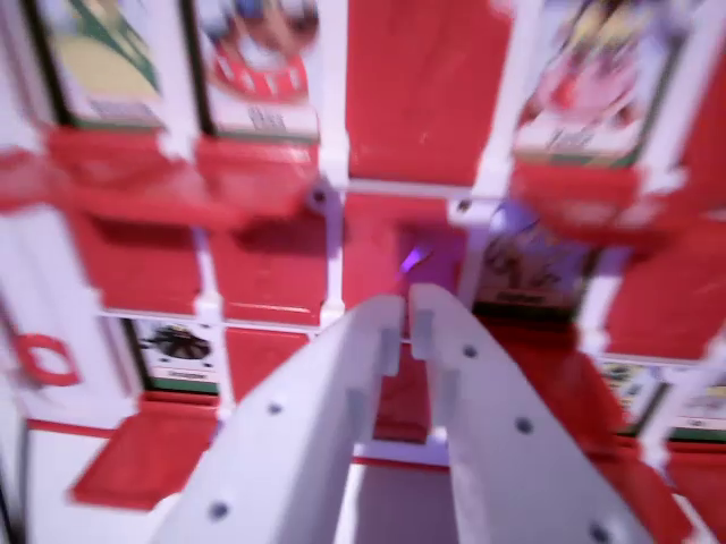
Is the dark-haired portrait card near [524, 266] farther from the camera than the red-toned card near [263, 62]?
Yes.
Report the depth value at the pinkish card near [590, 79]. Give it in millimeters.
Around 73 millimeters.
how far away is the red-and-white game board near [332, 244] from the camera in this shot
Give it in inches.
Around 3.6 inches.
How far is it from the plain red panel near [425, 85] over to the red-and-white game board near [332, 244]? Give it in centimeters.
Around 3.9 centimeters.
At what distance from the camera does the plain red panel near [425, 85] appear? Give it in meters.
Around 0.072 meters.
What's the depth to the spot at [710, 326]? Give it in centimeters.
Around 9.4 centimeters.
